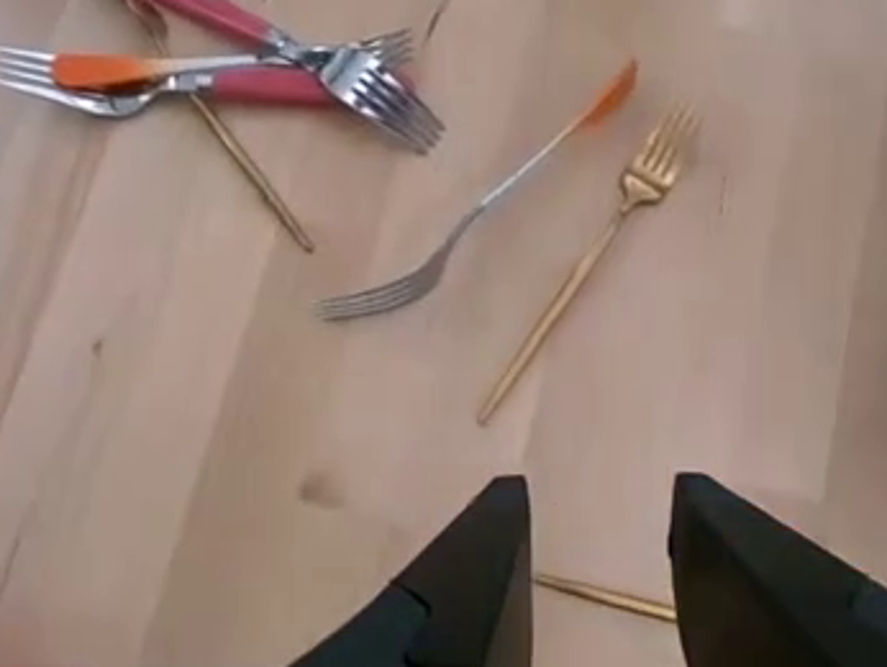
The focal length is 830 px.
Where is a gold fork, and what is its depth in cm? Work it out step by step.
Location: (652, 173)
Opposite edges: (477, 415), (694, 116)
Apparent span = √((694 - 477)² + (415 - 116)²) = 369 px
Actual span ≈ 19.1 cm
Distance = focal length × actual span / apparent span = 830 × 19.1 / 369 = 43.0 cm
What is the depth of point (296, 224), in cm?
40.2
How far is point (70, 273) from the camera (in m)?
0.393
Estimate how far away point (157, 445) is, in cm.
37.8
